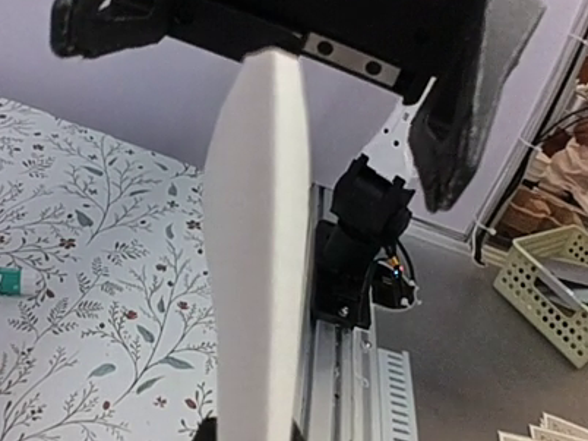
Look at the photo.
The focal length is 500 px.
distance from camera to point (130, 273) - 49.2 centimetres
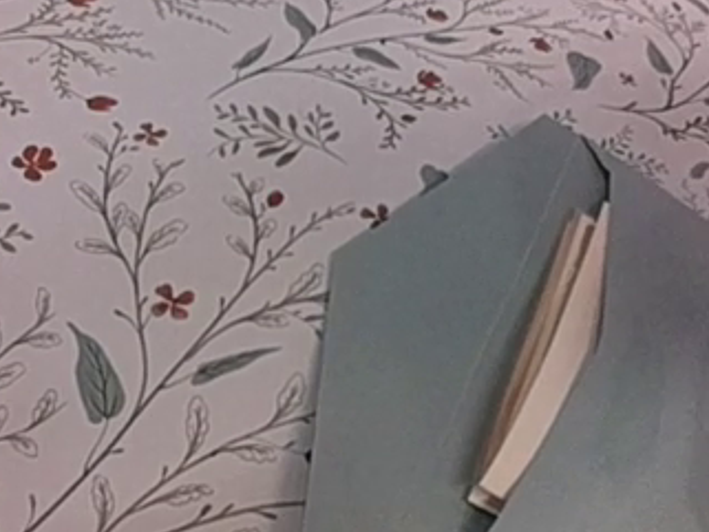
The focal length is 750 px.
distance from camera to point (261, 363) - 23.3 centimetres
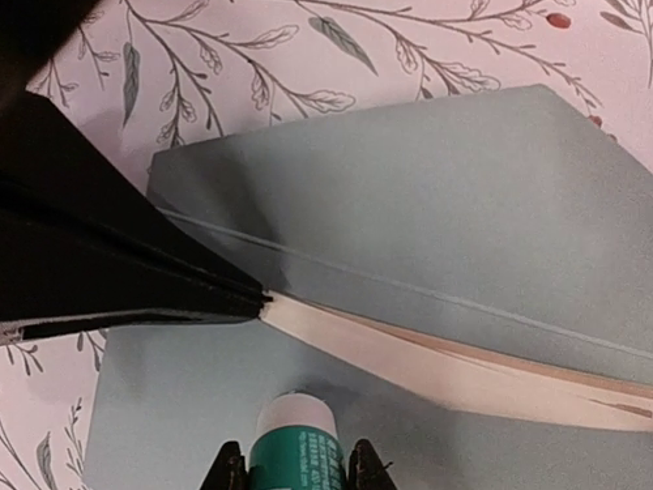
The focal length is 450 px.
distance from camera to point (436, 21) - 12.2 centimetres
